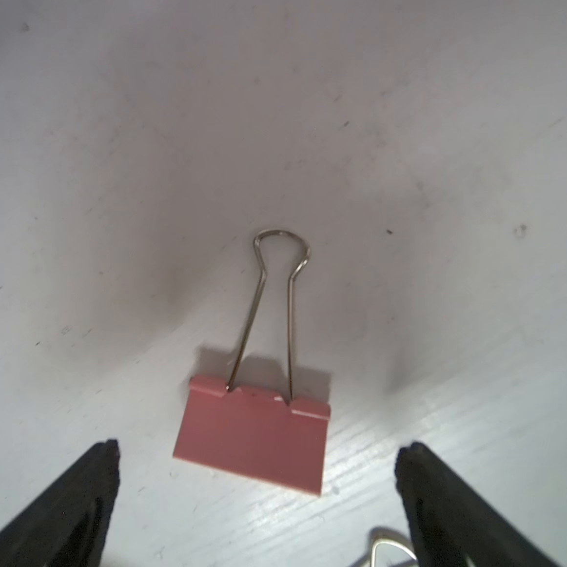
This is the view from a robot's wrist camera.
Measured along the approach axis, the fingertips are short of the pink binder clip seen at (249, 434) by 19 millimeters.
